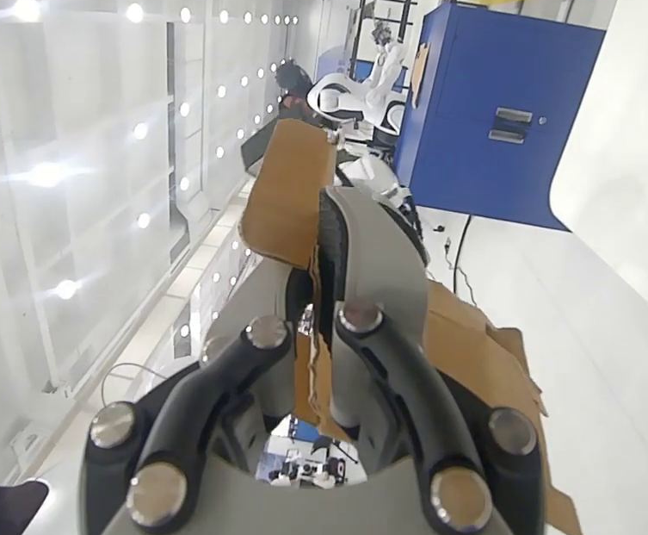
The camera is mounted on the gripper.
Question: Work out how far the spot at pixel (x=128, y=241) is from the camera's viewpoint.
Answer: About 500 centimeters.

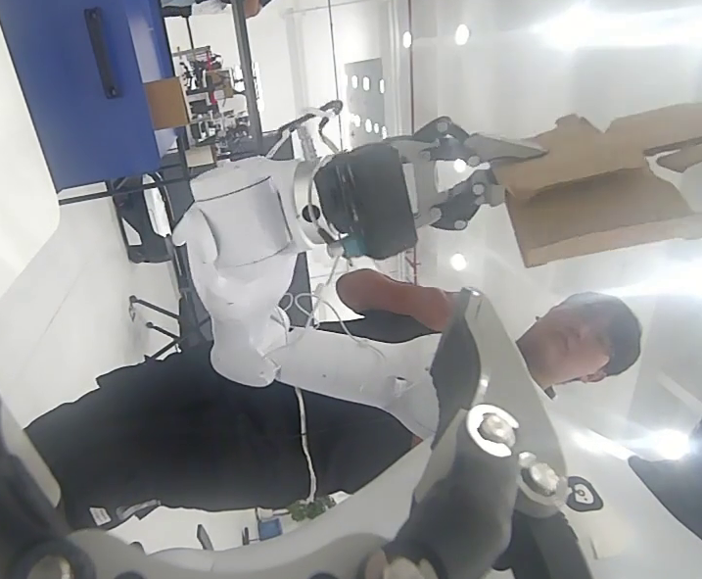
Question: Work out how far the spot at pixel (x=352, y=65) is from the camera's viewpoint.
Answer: About 694 centimeters.

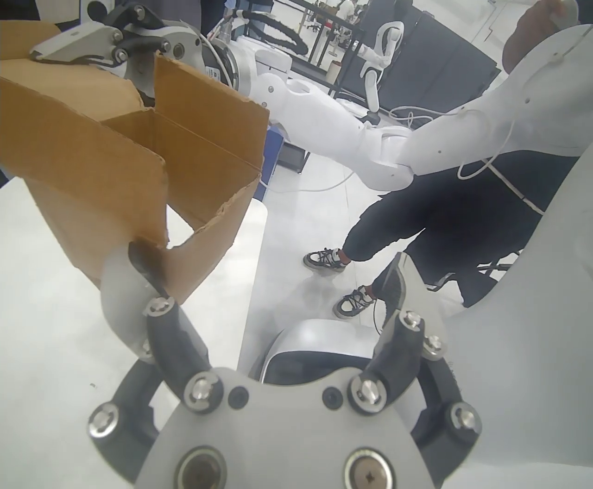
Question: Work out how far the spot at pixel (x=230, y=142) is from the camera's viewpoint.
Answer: About 15 centimeters.

